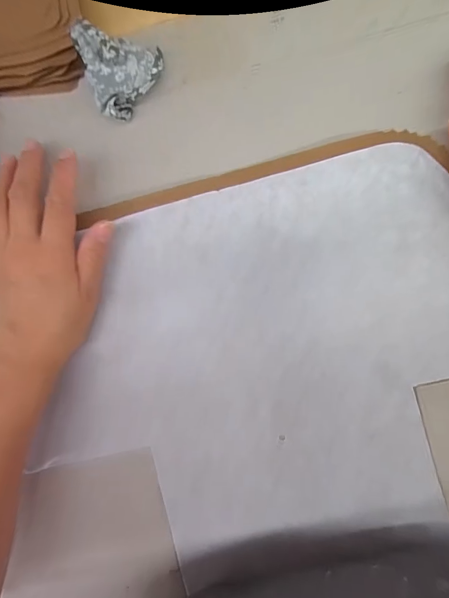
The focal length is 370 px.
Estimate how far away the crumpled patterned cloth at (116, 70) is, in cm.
26.5
